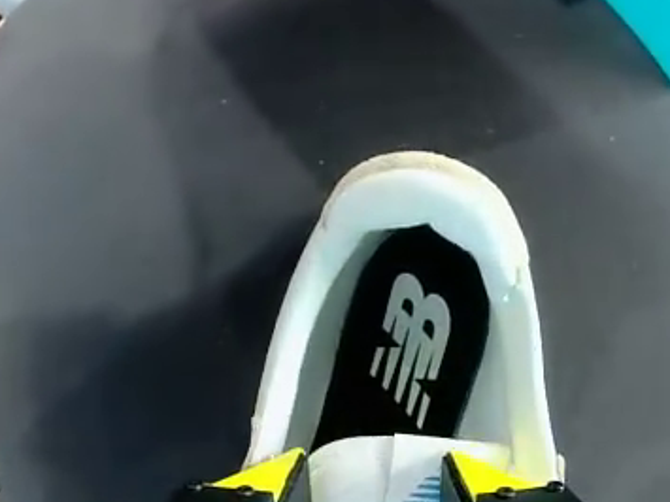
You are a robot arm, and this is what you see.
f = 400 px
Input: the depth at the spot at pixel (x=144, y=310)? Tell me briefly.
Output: The camera is separated from the spot at pixel (x=144, y=310) by 0.217 metres.
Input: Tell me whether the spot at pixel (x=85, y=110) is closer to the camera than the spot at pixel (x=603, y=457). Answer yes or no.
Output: No
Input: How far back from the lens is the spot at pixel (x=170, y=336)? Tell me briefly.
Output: The z-distance from the camera to the spot at pixel (x=170, y=336) is 0.210 metres.
